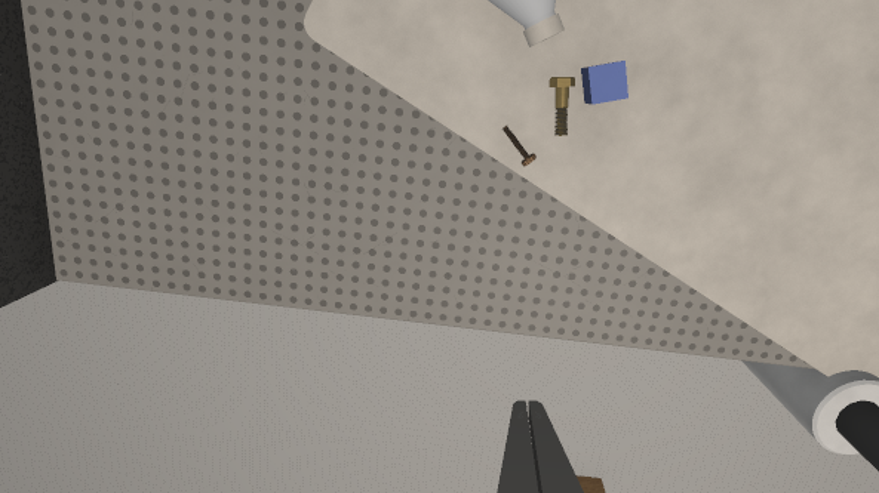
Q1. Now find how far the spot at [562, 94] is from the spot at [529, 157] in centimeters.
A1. 6

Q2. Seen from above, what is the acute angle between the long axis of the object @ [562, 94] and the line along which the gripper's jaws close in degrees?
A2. 89

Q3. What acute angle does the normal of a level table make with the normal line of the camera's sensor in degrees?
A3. 19

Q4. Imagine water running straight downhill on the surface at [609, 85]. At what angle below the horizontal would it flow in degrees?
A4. 0

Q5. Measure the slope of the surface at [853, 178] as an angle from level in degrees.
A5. 0

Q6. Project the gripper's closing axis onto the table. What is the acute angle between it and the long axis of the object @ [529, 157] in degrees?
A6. 53

